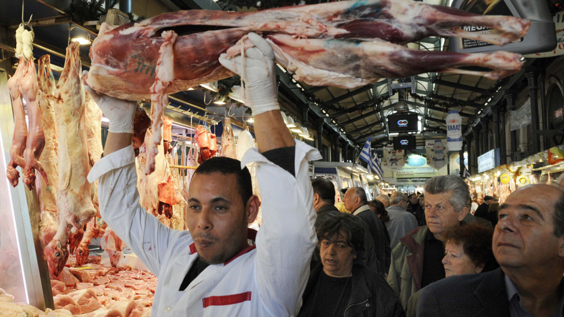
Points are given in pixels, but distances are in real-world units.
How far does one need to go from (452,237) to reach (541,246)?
85cm

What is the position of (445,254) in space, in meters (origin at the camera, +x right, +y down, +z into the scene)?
(1.06, 0.62, 2.71)

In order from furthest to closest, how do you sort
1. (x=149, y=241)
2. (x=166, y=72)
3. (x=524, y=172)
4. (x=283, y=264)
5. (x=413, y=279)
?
(x=524, y=172), (x=413, y=279), (x=149, y=241), (x=166, y=72), (x=283, y=264)

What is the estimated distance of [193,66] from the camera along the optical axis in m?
1.58

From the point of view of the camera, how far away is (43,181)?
3408 mm

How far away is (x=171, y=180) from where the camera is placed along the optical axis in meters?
4.33

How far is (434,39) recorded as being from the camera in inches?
501

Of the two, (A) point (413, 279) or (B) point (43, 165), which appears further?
(B) point (43, 165)

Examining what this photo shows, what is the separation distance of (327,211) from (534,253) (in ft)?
7.79

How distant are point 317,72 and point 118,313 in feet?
9.90

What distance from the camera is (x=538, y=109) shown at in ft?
44.0

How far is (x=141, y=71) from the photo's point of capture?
162 centimetres

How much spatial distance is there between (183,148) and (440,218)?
3.82m

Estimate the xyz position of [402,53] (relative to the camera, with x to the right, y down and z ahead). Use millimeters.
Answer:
(365, -315, 1259)

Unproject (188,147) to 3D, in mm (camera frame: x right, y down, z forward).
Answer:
(-2011, -233, 8938)

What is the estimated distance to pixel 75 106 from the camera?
293cm

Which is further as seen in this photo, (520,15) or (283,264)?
(520,15)

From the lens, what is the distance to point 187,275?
5.28ft

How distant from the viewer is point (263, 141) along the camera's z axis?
4.25 ft

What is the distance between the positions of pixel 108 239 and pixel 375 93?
1807 centimetres

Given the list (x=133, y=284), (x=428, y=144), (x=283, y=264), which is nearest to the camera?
(x=283, y=264)

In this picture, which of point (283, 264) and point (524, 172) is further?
point (524, 172)

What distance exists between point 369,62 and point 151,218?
1.22 metres
